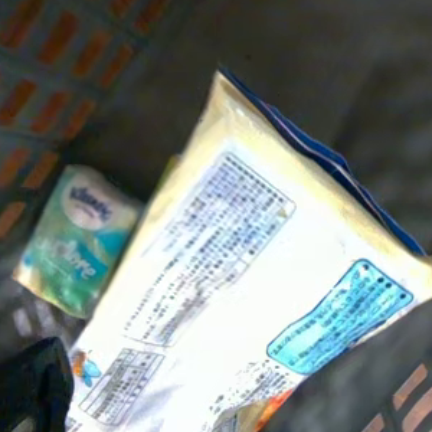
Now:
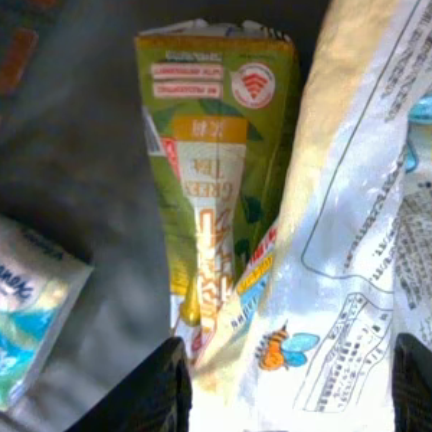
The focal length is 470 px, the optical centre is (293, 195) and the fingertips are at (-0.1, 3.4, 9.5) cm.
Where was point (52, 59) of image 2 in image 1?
[133, 72]
